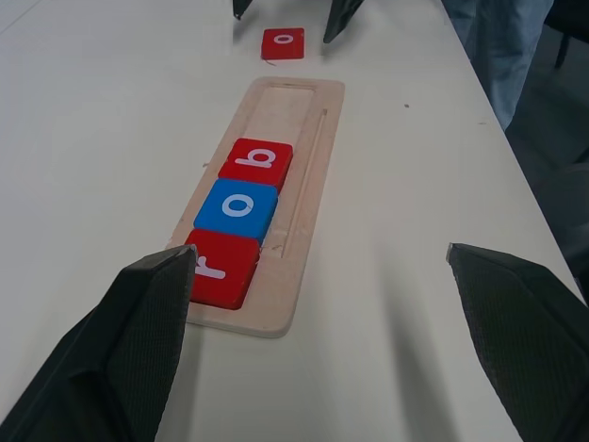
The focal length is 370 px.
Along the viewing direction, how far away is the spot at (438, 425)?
approximately 119 mm
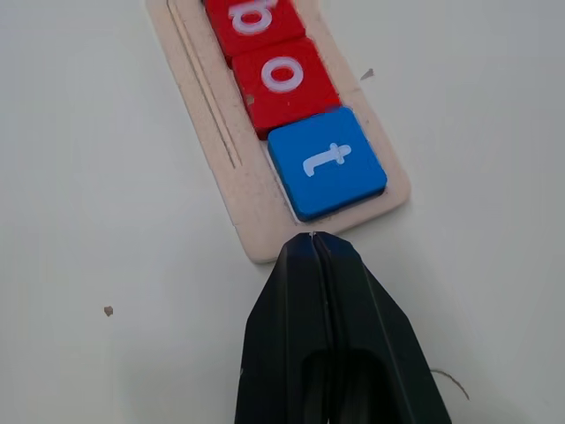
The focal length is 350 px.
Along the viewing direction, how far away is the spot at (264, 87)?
approximately 130 mm
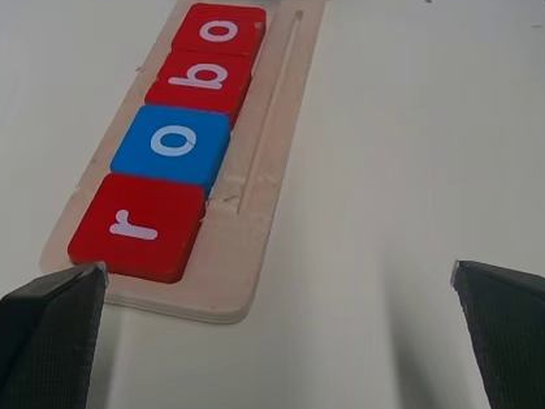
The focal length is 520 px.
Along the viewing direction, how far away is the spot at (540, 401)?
approximately 77 mm
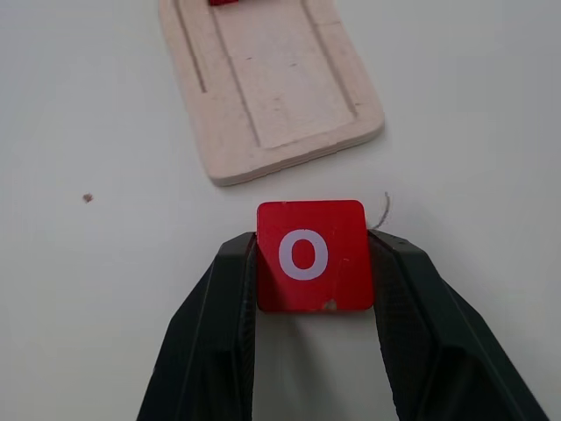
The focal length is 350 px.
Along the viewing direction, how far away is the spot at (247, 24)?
approximately 137 mm
